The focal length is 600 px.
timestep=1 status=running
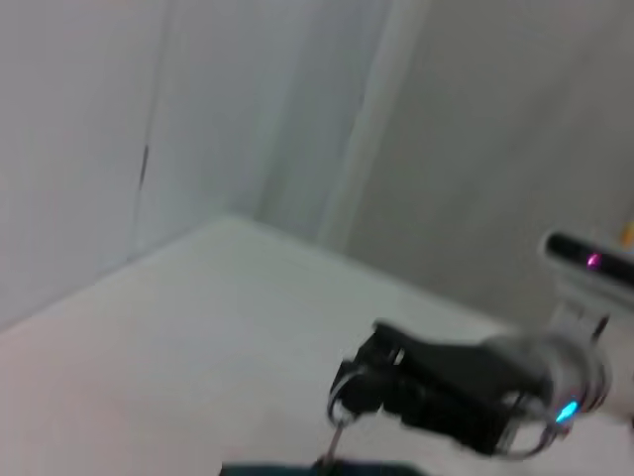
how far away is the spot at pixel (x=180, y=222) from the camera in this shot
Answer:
Somewhere near 2.4ft.
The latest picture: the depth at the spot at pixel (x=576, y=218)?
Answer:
Around 4.7ft.
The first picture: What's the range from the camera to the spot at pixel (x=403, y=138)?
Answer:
4.9ft.
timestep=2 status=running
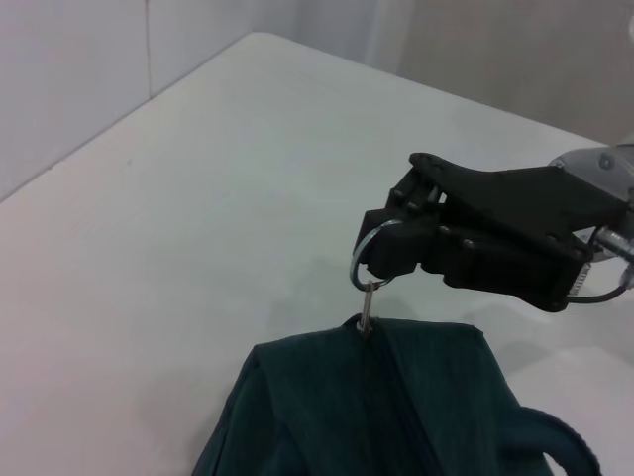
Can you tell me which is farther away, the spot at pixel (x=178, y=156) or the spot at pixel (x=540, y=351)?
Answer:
The spot at pixel (x=178, y=156) is more distant.
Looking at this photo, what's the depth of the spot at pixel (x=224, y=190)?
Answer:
Around 1.8ft.
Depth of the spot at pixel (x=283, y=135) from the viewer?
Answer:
The depth is 2.0ft.
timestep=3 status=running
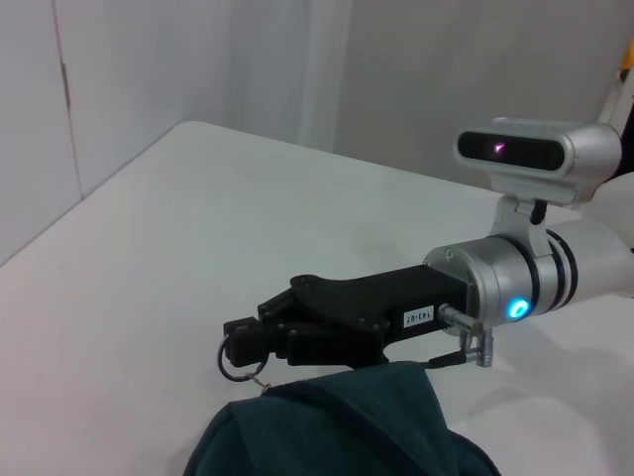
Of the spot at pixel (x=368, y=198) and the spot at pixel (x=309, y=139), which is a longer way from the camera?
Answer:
It would be the spot at pixel (x=309, y=139).
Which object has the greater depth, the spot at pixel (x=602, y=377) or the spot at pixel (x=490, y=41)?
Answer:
the spot at pixel (x=490, y=41)
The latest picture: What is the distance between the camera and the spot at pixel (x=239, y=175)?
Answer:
That's 2.3ft.
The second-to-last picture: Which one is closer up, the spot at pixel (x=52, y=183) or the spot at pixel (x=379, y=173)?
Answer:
Pretty sure it's the spot at pixel (x=52, y=183).
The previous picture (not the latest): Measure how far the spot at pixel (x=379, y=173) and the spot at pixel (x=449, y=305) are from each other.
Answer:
I get 0.5ft.
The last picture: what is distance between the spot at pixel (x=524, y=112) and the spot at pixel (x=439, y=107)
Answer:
Somewhere around 0.6ft.
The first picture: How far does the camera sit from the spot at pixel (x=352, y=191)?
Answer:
Estimated at 4.6ft.
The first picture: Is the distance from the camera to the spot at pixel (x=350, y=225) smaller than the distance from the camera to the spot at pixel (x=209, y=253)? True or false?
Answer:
False.
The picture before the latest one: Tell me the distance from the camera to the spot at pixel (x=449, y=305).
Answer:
Its depth is about 1.6ft.
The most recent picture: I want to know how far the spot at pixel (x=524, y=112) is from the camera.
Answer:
4.6ft.
